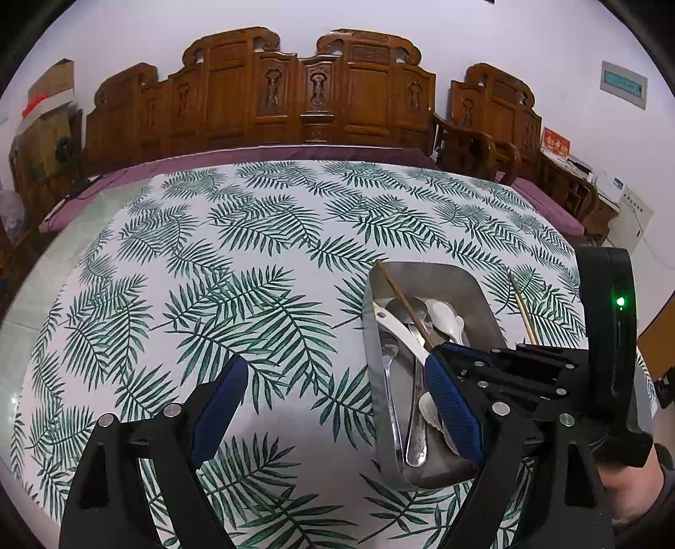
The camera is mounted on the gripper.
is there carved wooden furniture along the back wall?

Yes, there's carved wooden seating along the back wall.

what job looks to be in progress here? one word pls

Sorting

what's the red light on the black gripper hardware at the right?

The lit indicator there is green, not red.

How far from the spot at pixel x=160, y=308 is the tray at x=450, y=283 (centimeters)? Digits only.

34.2

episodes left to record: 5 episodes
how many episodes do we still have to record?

There are 5 episodes left to record.

I'm checking: the spot at pixel x=470, y=400 further than 16 centimeters from the camera? Yes or no?

No

What depth does the camera see the spot at pixel x=310, y=80 at (centimeters)? Digits only.

95.2

does the tray at x=450, y=283 sit closer to the lens than the spot at pixel x=330, y=127 does
Yes or no?

Yes

